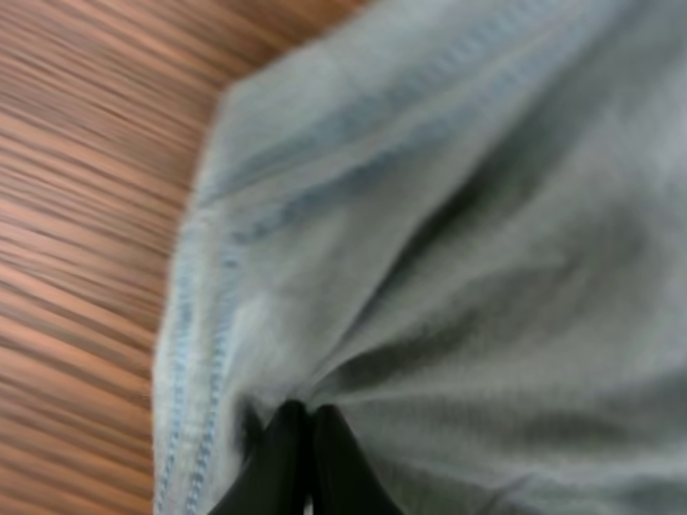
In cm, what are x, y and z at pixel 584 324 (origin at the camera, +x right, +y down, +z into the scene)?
(4.7, 1.3, 9.4)

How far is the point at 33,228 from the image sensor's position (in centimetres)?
7.3

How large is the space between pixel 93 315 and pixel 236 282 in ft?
0.09

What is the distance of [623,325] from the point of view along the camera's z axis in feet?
0.31

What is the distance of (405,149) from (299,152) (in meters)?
0.02

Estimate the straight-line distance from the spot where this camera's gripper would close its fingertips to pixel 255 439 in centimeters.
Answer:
1.1

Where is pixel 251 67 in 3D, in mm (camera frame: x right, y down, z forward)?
(-14, -28, 67)

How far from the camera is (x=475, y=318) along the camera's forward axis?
0.09m

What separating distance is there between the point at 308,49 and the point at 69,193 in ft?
0.14

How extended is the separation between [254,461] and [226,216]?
0.04 metres

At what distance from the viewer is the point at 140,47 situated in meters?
0.06

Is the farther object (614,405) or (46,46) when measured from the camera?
(614,405)

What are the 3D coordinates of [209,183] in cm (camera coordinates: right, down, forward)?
(-2.1, -1.2, 7.3)

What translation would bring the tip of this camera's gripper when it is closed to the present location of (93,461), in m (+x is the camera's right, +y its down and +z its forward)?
(-0.046, 0.010, 0.001)

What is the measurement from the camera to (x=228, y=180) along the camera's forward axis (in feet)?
0.24

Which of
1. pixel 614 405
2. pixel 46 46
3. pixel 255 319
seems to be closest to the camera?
pixel 46 46

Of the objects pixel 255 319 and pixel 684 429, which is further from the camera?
pixel 684 429

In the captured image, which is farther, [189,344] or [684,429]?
[684,429]

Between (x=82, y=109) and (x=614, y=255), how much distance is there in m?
0.09

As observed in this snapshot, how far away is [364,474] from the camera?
2.55 inches

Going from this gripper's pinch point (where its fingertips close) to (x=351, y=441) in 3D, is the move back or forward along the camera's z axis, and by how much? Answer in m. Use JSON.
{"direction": "back", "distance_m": 0.020}

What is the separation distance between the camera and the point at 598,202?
8.3 cm

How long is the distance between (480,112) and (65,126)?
6.4cm

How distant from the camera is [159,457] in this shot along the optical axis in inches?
3.76

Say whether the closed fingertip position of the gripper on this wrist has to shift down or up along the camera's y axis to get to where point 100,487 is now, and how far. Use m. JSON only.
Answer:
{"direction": "down", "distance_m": 0.017}

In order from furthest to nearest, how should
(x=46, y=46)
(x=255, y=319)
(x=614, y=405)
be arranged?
(x=614, y=405), (x=255, y=319), (x=46, y=46)

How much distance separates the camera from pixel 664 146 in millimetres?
80
